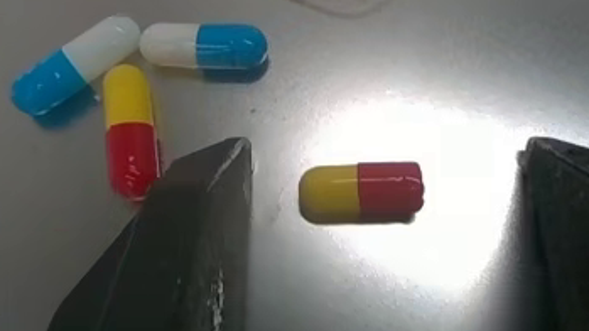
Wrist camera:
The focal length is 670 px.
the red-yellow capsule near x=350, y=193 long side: 19 mm
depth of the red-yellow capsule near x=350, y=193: 100 mm
